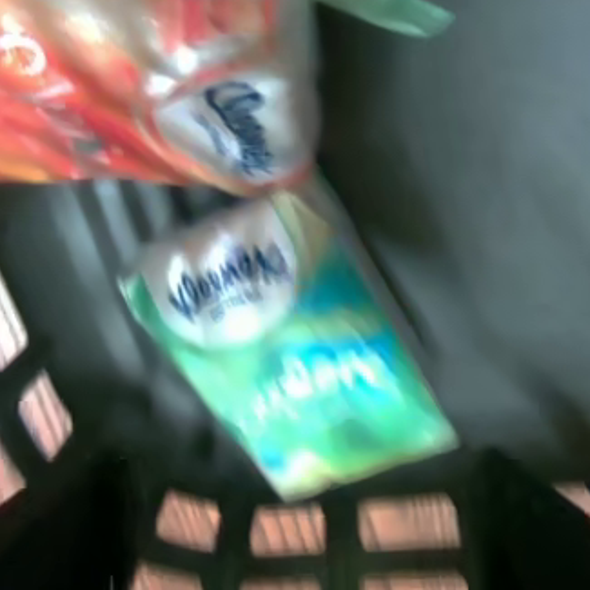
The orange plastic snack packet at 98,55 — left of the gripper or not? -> Yes
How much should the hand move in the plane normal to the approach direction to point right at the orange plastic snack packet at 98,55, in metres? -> Shift 0.029 metres to the left and 0.062 metres up.
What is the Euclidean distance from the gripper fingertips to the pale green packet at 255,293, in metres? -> About 0.044 metres straight-line.
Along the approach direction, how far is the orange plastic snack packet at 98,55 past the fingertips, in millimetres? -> 23 millimetres ahead.
